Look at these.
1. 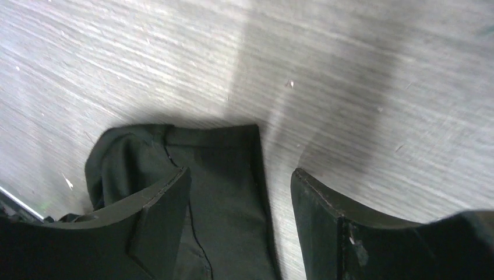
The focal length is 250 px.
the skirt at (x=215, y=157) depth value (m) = 0.168
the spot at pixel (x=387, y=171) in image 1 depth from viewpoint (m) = 0.129
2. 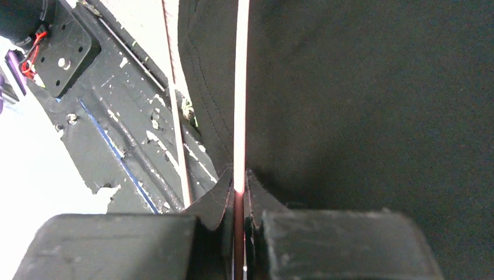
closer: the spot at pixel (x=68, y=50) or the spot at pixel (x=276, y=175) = spot at pixel (x=276, y=175)
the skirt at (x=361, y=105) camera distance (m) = 0.141
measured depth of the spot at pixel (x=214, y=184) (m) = 0.172
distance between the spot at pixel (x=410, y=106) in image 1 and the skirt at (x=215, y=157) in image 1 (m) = 0.112
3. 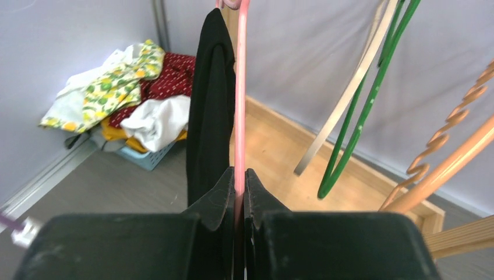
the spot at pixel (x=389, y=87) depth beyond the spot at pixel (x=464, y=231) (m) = 0.131
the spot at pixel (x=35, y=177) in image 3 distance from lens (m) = 0.593
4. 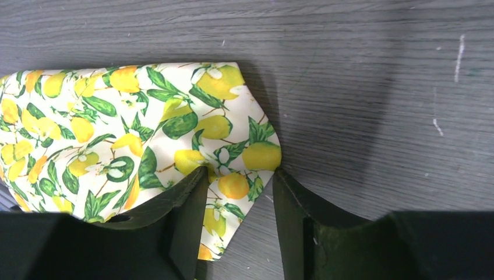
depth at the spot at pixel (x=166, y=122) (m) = 0.142
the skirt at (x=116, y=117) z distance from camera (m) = 0.169
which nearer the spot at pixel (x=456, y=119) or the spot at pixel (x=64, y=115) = spot at pixel (x=456, y=119)
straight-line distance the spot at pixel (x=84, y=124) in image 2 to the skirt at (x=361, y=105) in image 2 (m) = 0.226
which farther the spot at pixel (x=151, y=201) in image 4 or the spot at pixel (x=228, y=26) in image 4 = spot at pixel (x=228, y=26) in image 4
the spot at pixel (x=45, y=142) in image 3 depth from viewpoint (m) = 0.592
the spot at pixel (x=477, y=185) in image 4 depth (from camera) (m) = 0.102
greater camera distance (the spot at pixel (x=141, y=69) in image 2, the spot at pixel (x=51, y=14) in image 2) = spot at pixel (x=51, y=14) in image 2
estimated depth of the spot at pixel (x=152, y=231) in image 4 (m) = 0.062
